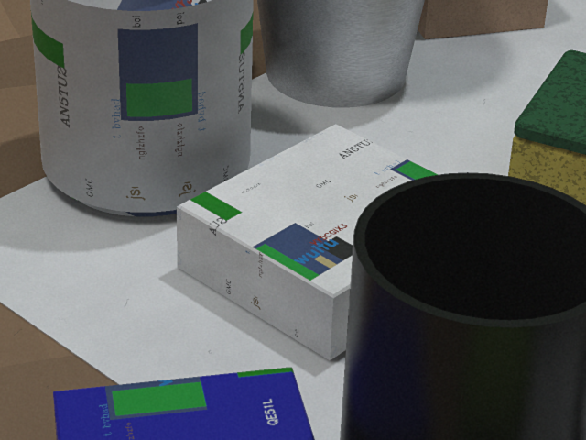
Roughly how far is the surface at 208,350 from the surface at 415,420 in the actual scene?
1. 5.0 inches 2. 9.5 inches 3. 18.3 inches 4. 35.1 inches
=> 1
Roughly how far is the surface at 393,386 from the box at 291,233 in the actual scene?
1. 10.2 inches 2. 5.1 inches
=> 2
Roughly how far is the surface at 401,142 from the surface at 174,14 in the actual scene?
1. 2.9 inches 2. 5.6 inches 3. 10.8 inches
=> 2
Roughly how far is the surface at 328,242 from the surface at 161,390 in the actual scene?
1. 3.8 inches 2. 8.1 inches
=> 1
